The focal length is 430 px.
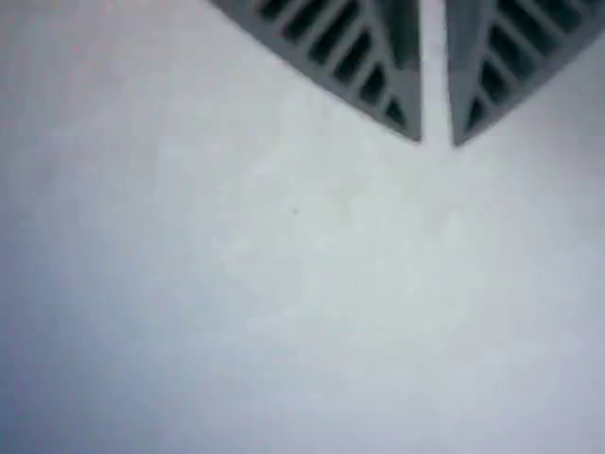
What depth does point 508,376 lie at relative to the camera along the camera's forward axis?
0.540 feet

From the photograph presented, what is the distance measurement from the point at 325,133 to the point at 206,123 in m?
0.062

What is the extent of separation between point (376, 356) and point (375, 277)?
0.112 ft

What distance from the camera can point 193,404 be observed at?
167mm

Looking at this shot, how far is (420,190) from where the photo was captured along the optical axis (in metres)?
0.208

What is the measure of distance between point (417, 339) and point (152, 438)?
0.109 metres

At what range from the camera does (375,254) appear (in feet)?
0.637

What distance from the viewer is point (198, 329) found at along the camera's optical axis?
18.2cm

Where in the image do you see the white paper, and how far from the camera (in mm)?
(284, 283), 190 mm

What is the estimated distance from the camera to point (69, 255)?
20.4 centimetres

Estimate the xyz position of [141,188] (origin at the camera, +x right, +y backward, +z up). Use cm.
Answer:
(-8.2, -21.7, 2.0)

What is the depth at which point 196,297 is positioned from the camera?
18.9 cm

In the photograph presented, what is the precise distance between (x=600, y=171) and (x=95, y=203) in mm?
241

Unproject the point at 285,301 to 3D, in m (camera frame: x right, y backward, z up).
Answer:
(-0.007, -0.186, -0.032)

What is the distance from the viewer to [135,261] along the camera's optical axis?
200 mm
